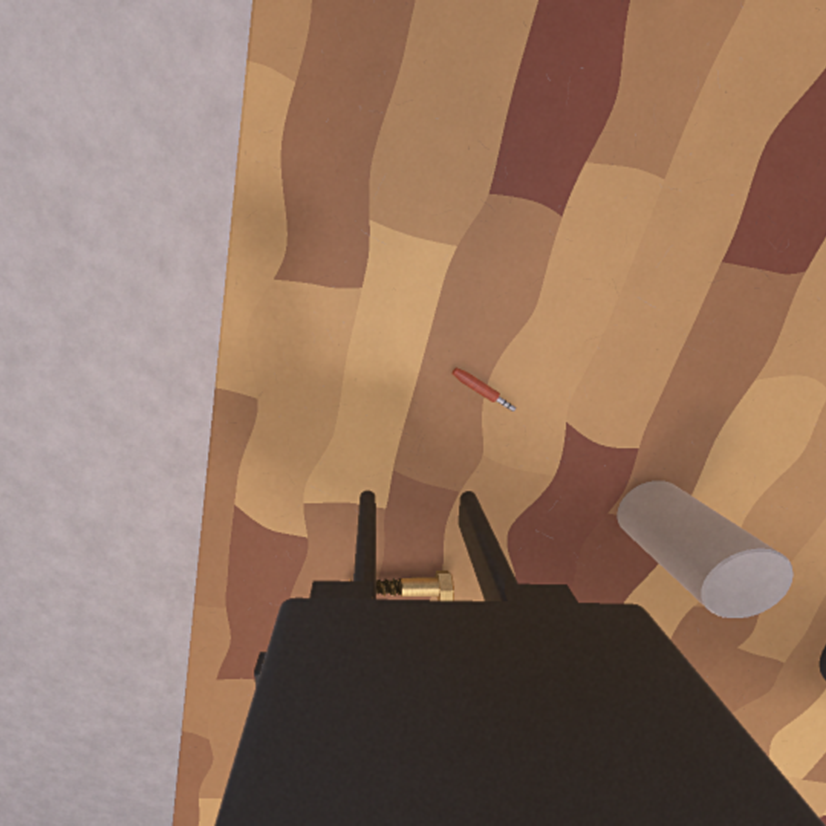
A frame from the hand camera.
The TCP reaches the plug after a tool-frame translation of 0.042 m to the right, 0.035 m up and 0.072 m forward.
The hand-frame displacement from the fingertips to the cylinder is 0.148 m to the right, 0.035 m down and 0.023 m forward.
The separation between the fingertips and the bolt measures 0.121 m.
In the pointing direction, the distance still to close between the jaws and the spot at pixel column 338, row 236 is 0.076 m.
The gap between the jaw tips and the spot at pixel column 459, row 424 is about 0.086 m.
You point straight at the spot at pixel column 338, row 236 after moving 0.038 m to the left and 0.115 m up.
